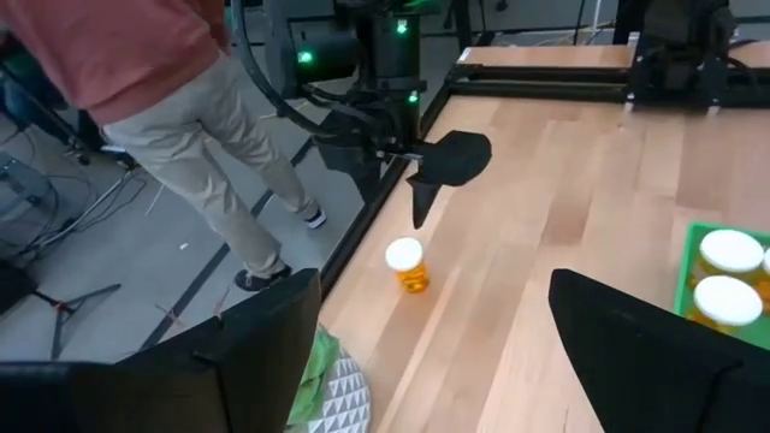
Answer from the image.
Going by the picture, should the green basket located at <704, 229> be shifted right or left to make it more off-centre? right
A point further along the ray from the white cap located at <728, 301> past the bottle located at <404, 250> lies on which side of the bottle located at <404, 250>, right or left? left
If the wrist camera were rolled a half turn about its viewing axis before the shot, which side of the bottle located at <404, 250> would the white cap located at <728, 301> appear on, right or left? left
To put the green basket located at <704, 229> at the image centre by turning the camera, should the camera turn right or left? right
